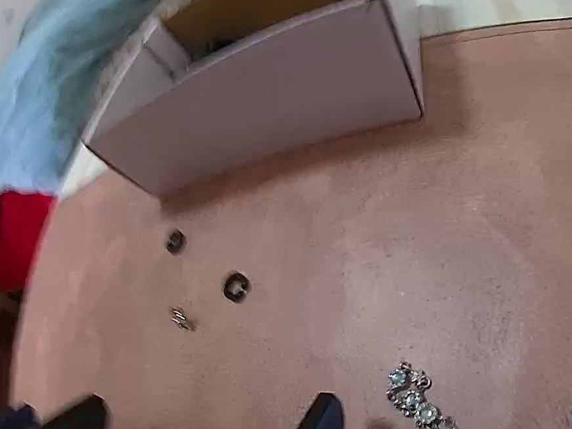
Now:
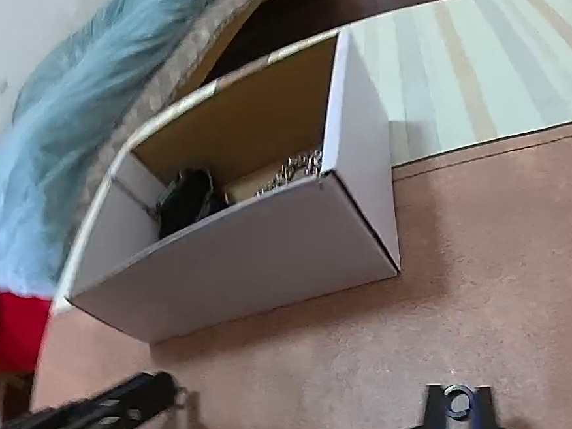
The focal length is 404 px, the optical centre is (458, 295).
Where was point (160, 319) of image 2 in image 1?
[178, 163]
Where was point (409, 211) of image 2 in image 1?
[434, 70]
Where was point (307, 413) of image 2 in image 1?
[318, 237]
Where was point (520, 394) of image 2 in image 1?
[533, 218]
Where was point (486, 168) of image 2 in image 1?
[509, 41]
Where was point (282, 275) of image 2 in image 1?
[310, 108]
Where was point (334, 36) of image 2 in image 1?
out of view
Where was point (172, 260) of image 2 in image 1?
[206, 86]
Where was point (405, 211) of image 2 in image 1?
[430, 70]
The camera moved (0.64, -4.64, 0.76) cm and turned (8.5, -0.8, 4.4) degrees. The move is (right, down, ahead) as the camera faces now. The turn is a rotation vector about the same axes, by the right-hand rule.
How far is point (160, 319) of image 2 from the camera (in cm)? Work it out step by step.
Same point in image 1: (178, 163)
Lens distortion: too large to triangulate
Depth ≈ 17.4 cm
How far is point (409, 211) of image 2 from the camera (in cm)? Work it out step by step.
Same point in image 1: (434, 70)
Lens distortion: too large to triangulate
Depth ≈ 19.7 cm
